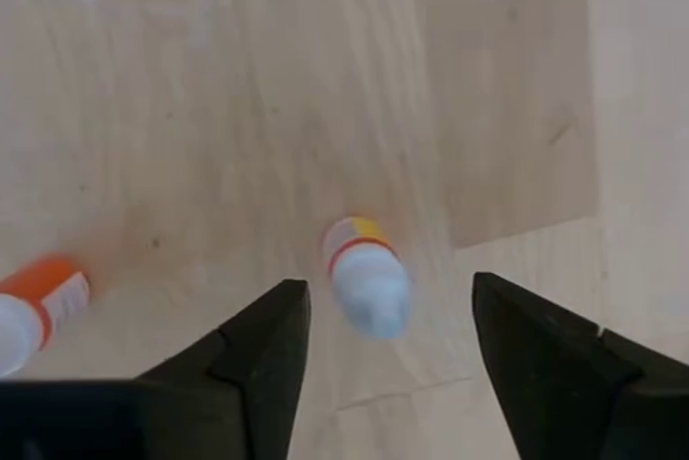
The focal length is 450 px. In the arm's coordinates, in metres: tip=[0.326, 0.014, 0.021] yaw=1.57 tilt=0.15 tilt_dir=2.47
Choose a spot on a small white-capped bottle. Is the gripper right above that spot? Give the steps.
Small white-capped bottle: at (368, 283)
Spot straight below the gripper: (391, 288)
Offset right in the picture ≈ -0.007 m
Offset up in the picture ≈ 0.006 m
Picture right, in the arm's axes = (cos(yaw), sin(yaw)) = (cos(1.57), sin(1.57)) = (0.001, 1.000)
Picture up, in the arm's axes = (-sin(yaw), cos(yaw)) = (-1.000, 0.001)
Move = offset right · picture right + offset up · picture up = -0.007 · (0.001, 1.000) + 0.006 · (-1.000, 0.001) = (-0.006, -0.007) m
Target = tip + move = (0.326, 0.014) + (-0.006, -0.007) = (0.320, 0.007) m
Distance to move = √((-0.006)² + (-0.007)²) = 0.009 m
Lined up (within 0.02 m)? 0.009 < 0.02, so yes
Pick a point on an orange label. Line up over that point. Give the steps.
Orange label: at (39, 281)
Spot straight below the gripper: (391, 288)
Offset right in the picture ≈ -0.088 m
Offset up in the picture ≈ 0.000 m
Picture right, in the arm's axes = (cos(yaw), sin(yaw)) = (cos(1.57), sin(1.57)) = (0.001, 1.000)
Picture up, in the arm's axes = (-sin(yaw), cos(yaw)) = (-1.000, 0.001)
Move = offset right · picture right + offset up · picture up = -0.088 · (0.001, 1.000) + 0.000 · (-1.000, 0.001) = (0.000, -0.088) m
Target = tip + move = (0.326, 0.014) + (0.000, -0.088) = (0.326, -0.074) m
Distance to move = √(0.000² + (-0.088)²) = 0.088 m
Lined up already (within 0.02 m)? 0.088 ≥ 0.02, so no
